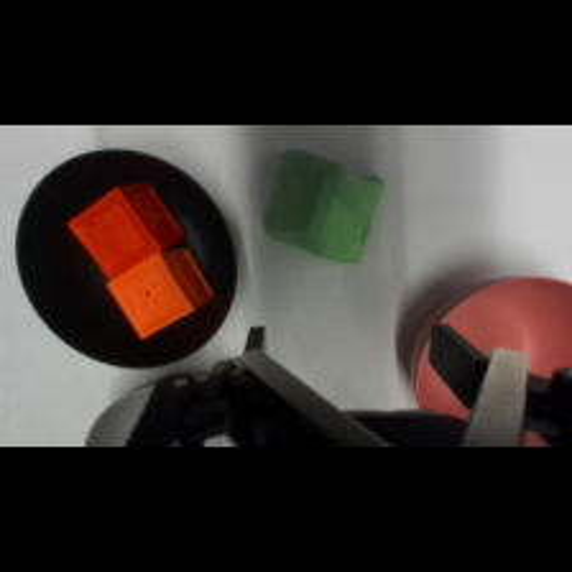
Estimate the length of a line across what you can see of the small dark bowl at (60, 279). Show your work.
Physical size ≈ 17.2 cm
Edge pixels: (126, 151), (126, 366)
Size in the image = 366 − 151 = 215 px
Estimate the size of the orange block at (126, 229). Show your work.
Physical size ≈ 7.0 cm
Edge pixels: (91, 254), (162, 205)
Size in the image = √((162 − 91)² + (254 − 205)²) = 86 px
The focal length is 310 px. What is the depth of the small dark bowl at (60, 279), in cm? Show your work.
Depth = focal length × physical size / size in the image = 310 × 17.2 / 215 = 24.8 cm
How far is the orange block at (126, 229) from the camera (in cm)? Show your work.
Depth = focal length × physical size / size in the image = 310 × 7.0 / 86 = 25.2 cm
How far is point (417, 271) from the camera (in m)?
0.303
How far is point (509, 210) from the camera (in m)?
0.292
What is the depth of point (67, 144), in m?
0.282
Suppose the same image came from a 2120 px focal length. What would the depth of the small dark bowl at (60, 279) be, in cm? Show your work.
Depth = focal length × physical size / size in the image = 2120 × 17.2 / 215 = 169.6 cm
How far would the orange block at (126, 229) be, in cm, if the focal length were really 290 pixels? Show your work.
Depth = focal length × physical size / size in the image = 290 × 7.0 / 86 = 23.6 cm
